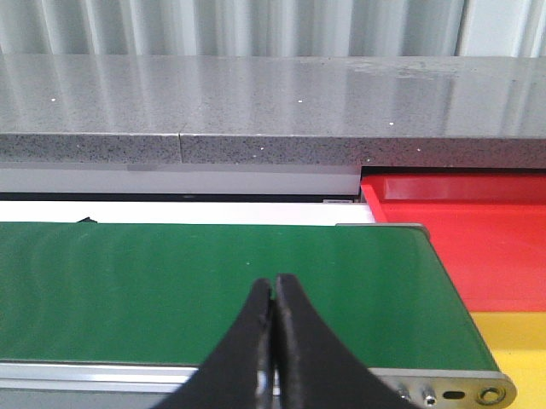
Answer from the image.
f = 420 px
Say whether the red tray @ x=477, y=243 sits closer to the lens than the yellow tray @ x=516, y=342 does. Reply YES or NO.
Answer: NO
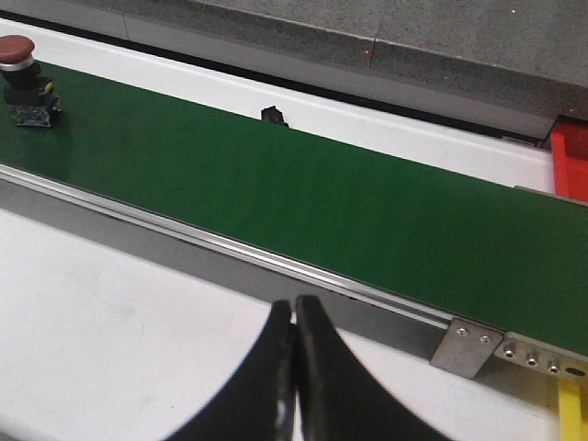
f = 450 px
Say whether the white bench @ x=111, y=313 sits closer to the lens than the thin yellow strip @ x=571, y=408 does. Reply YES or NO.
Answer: NO
